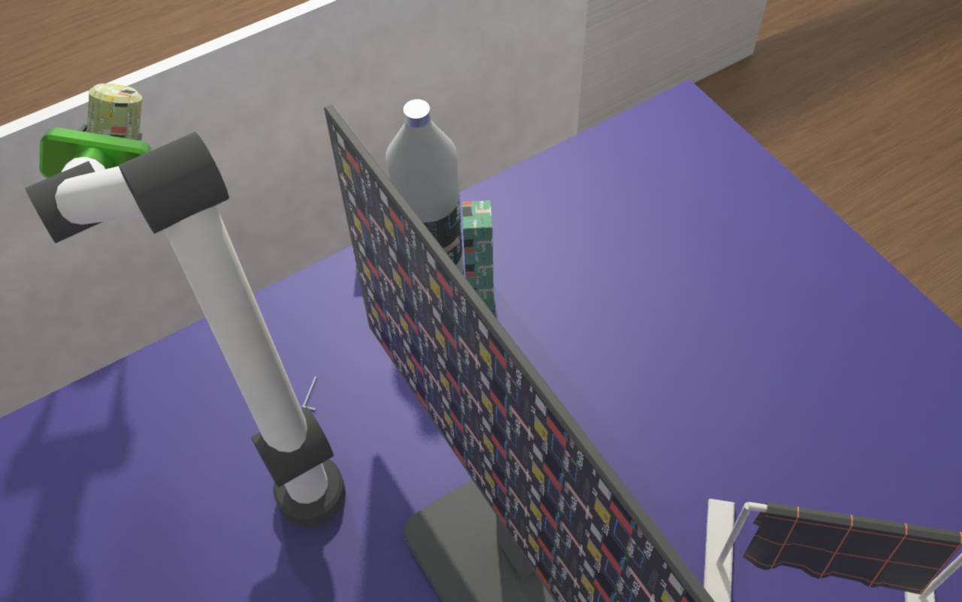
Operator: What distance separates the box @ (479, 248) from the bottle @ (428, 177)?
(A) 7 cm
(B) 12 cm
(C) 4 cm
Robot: (B)
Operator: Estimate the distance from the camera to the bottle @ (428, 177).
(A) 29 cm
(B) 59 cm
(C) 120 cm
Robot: (C)
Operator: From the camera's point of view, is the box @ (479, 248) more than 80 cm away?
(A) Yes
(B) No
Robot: (A)
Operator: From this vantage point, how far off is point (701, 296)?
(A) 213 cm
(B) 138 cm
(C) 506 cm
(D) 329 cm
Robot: (B)
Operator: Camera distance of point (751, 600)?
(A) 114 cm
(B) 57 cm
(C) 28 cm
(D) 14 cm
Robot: (A)
